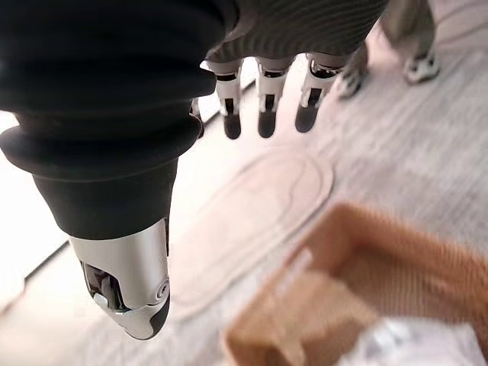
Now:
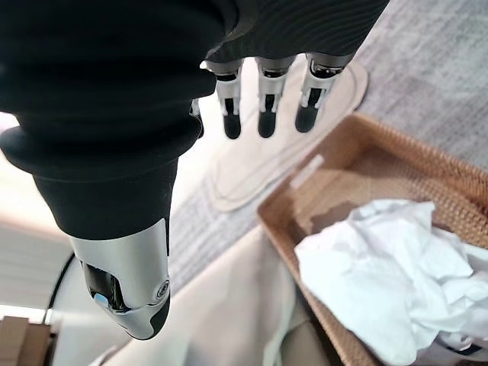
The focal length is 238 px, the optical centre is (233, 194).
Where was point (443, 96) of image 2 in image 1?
[414, 192]
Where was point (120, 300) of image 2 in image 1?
on the gripper
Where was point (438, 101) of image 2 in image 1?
[410, 196]
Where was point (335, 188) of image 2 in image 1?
[328, 296]
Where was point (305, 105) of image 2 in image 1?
on the gripper
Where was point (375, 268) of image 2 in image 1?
out of view
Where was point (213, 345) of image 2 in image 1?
out of view
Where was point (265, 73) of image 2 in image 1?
on the gripper
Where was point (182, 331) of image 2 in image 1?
out of view
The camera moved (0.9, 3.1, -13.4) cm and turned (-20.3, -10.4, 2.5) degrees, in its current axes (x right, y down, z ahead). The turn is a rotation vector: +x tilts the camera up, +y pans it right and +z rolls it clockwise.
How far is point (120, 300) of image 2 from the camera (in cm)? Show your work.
Same point in image 1: it moves with the camera, so can't triangulate
Estimated depth ≈ 7.2 cm
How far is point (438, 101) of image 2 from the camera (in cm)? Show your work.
Same point in image 1: (410, 196)
Lens distortion: small
With the camera's turn undone = (410, 196) rotated by (20.3, 10.4, -2.5) degrees = (505, 89)
Disparity in x = 505 - 438 = 67 px
Pixels from centre = 505 - 233 = 272 px
Depth = (focal length × move right - pixels from centre × move ahead) / disparity = (238 × 0.9 - 272 × (-13.4)) / 67 = (214.2 - (-3644.8)) / 67 = 3859 / 67 = 57.6 cm
